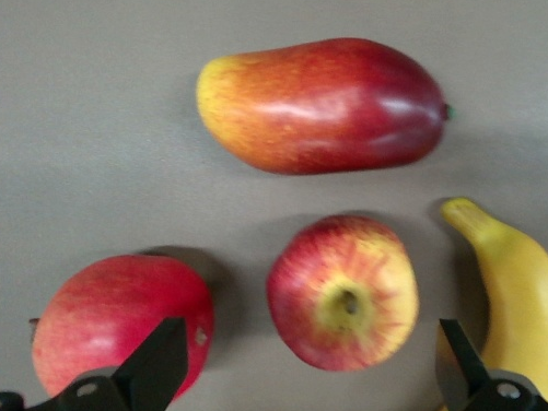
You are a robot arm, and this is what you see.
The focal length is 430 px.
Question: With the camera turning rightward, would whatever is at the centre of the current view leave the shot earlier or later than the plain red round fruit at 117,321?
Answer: Later.

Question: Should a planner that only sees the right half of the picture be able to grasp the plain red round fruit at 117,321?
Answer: No.

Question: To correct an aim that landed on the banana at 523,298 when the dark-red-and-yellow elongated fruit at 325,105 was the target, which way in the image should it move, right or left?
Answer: Left.

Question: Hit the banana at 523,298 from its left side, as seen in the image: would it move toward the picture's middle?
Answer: No.

